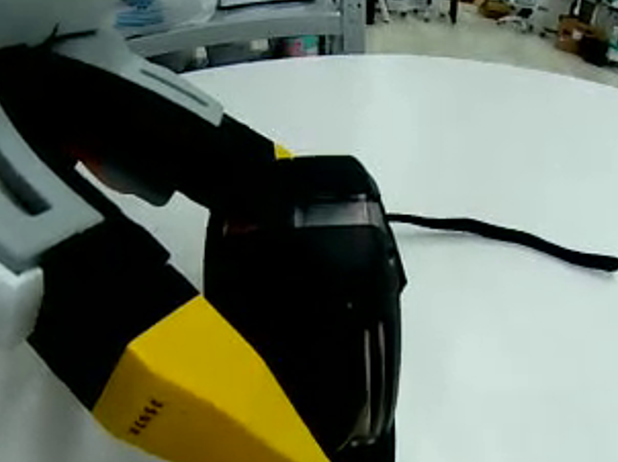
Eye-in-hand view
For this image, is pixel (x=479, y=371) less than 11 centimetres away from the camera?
no

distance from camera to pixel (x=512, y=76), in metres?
The depth is 0.431 metres.

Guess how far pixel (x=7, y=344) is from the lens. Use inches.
Around 2.5 inches.

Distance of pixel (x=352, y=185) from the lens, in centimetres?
It's 10.1 centimetres away.

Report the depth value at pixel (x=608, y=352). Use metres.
Roughly 0.152 metres.

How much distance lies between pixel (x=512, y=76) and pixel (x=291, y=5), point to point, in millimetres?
~724 millimetres

